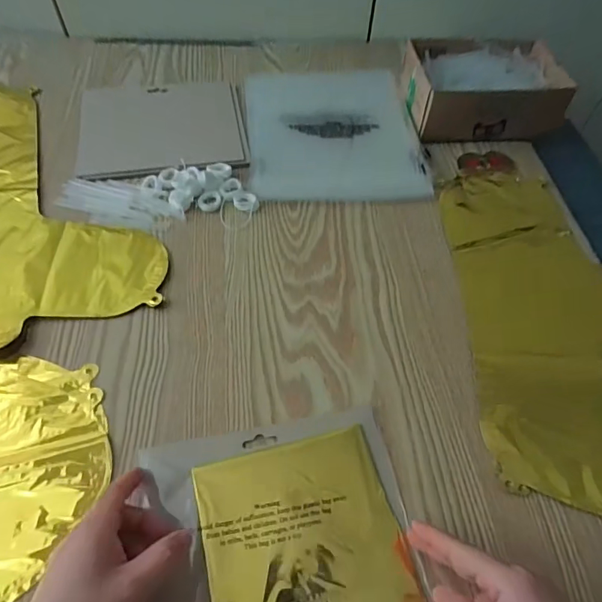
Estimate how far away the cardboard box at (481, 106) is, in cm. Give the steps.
Opposite edges: (402, 85), (576, 85)
Physical span ~ 22.5 cm
Apparent span = 576 - 402 = 174 px
Focal length ~ 460 px
Distance = focal length * physical span / apparent span = 460 * 22.5 / 174 = 59.5 cm
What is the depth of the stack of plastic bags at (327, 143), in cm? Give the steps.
Opposite edges: (248, 139), (419, 140)
Physical span ~ 21.6 cm
Apparent span = sqrt((419 - 248)**2 + (140 - 139)**2) = 171 px
Distance = focal length * physical span / apparent span = 460 * 21.6 / 171 = 58.1 cm
